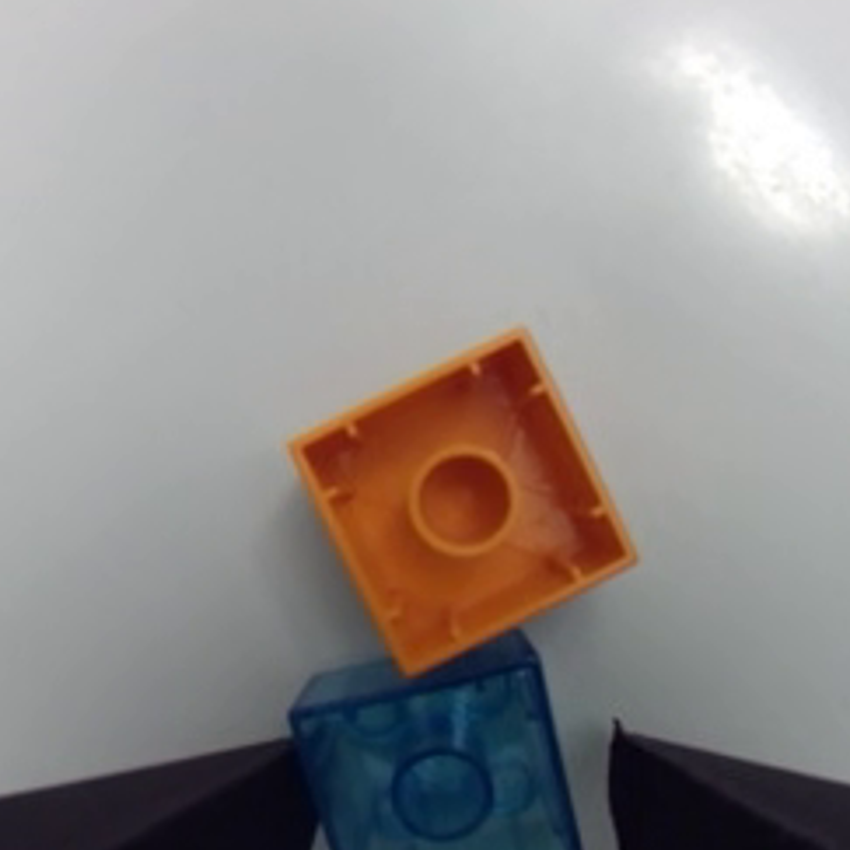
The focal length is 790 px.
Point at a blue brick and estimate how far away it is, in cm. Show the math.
Pixel: (431, 753)
Edge pixels: (316, 806), (558, 752)
Size in the image = sqrt((558 - 316)^2 + (806 - 752)^2) = 248 px
Physical size ≈ 3.2 cm
Depth = focal length * physical size / size in the image = 790 * 3.2 / 248 = 10.2 cm
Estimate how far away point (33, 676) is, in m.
0.115
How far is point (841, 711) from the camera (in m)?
0.120
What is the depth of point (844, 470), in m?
0.116
